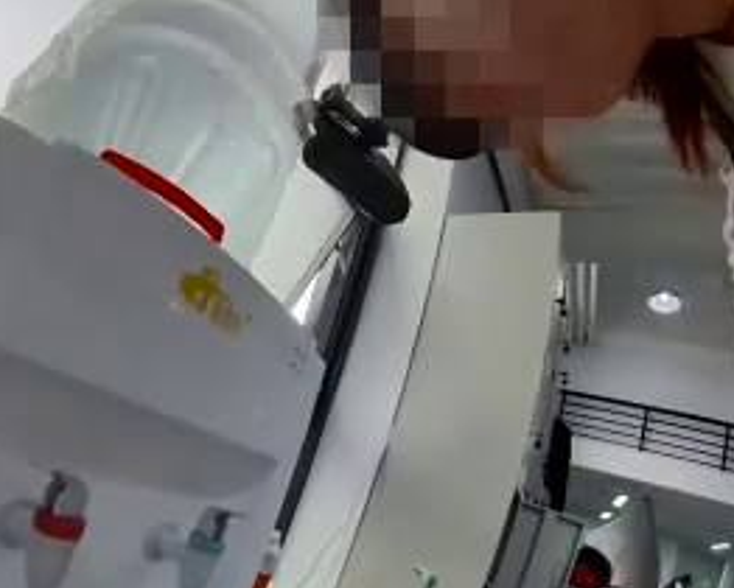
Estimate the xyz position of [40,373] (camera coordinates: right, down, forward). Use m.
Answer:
(-0.138, 0.027, 0.144)

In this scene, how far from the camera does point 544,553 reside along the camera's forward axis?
4.235ft

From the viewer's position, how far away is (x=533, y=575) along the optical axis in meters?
1.26

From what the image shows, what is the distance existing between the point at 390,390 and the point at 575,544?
2.732 feet

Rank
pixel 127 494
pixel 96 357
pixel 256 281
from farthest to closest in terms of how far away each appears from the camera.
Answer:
pixel 256 281
pixel 127 494
pixel 96 357

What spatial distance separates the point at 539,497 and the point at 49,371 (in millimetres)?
1935

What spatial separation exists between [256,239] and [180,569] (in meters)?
0.29

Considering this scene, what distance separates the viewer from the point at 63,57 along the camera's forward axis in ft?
0.84

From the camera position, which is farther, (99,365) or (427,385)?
(427,385)

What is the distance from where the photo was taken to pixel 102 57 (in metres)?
0.26

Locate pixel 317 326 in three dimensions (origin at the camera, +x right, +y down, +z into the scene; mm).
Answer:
(-185, 121, 1672)

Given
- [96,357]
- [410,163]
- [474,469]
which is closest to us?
[96,357]

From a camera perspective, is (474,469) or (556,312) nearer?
(474,469)

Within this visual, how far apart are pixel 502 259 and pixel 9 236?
5.090ft

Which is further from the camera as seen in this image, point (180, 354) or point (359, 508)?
point (359, 508)

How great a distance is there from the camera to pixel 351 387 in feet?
5.02

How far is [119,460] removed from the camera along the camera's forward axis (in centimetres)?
18.2

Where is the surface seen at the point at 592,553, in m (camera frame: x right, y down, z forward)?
(1.605, 1.532, 2.493)

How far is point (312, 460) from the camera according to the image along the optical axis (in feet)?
4.69

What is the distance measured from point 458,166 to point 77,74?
1.85m

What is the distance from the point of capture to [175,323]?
0.691 ft

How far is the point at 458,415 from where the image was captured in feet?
4.35

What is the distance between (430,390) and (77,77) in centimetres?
131.1
